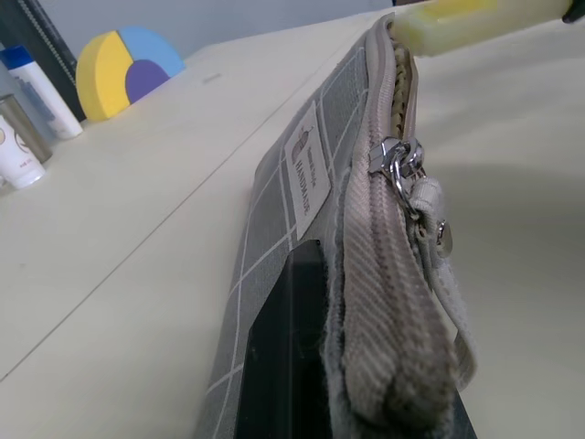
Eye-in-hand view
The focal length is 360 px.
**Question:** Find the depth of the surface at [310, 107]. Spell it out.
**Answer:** Fifteen centimetres.

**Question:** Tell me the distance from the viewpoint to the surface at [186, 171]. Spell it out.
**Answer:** Thirty-one centimetres.

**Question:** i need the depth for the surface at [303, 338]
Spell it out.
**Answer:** Six centimetres.

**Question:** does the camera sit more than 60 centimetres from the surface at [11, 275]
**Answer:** No.

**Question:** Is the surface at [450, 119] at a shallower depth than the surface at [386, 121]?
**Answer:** No.

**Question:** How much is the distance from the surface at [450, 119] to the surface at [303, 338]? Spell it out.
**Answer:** Twenty-three centimetres.

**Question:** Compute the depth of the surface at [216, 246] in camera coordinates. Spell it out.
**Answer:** Twenty-two centimetres.

